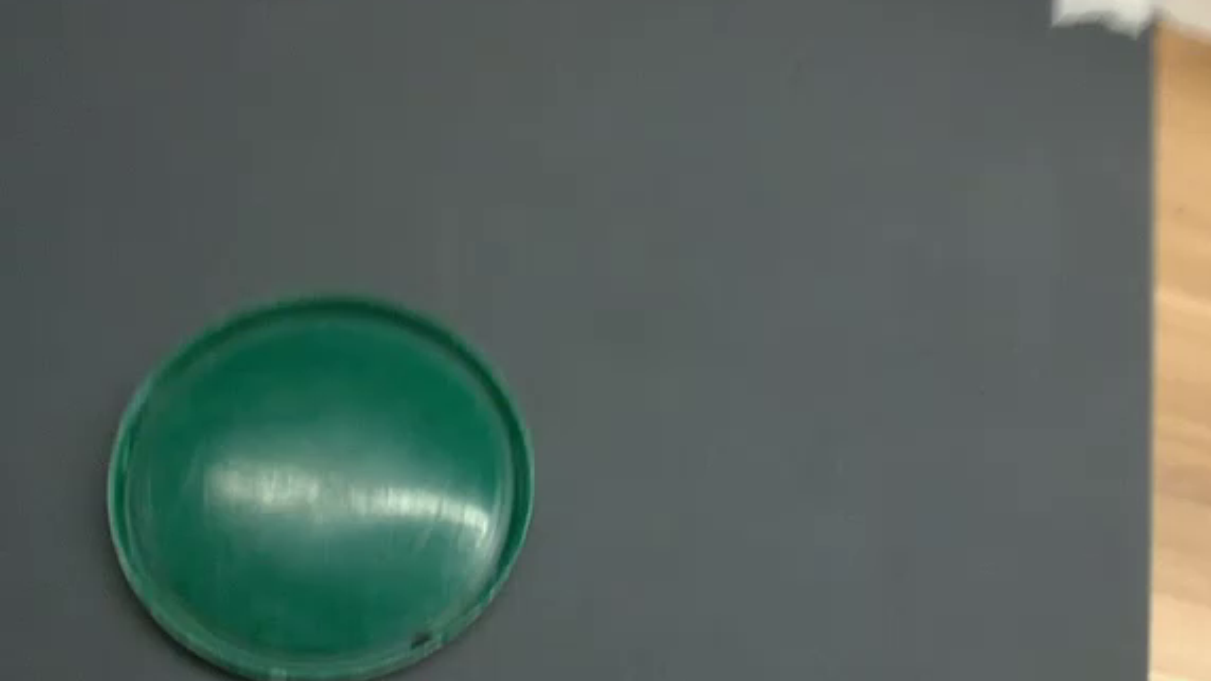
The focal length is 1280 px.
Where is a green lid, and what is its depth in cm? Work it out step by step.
Pixel: (321, 486)
Opposite edges: (109, 493), (531, 493)
Size in pixels = 531 - 109 = 422 px
Actual size ≈ 8.7 cm
Distance from the camera = focal length × actual size / size in pixels = 1280 × 8.7 / 422 = 26.4 cm
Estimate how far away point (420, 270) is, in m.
0.313
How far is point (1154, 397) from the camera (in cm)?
35.1
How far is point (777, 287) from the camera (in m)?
0.336
